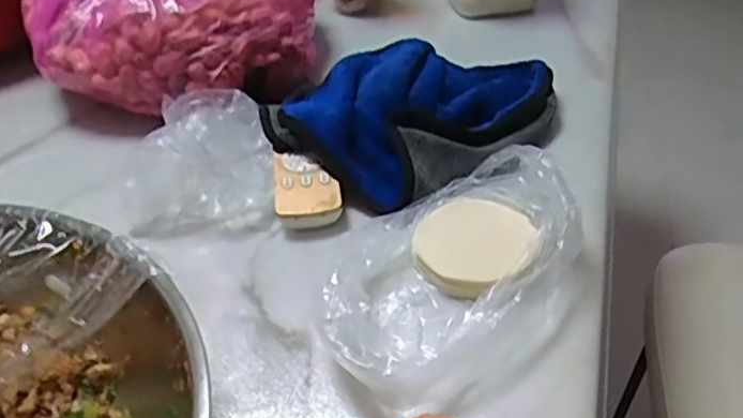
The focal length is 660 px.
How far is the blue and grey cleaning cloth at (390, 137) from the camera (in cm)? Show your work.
Endpoints: (326, 171), (542, 61)
Real size: about 19.6 cm
Size in the image = sqrt((542 - 326)^2 + (171 - 61)^2) = 242 px
Depth = focal length * real size / size in the image = 660 * 19.6 / 242 = 53.5 cm
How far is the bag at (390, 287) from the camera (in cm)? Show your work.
Endpoints: (333, 356), (580, 214)
Real size: about 17.4 cm
Size in the image = sqrt((580 - 333)^2 + (356 - 214)^2) = 285 px
Depth = focal length * real size / size in the image = 660 * 17.4 / 285 = 40.3 cm
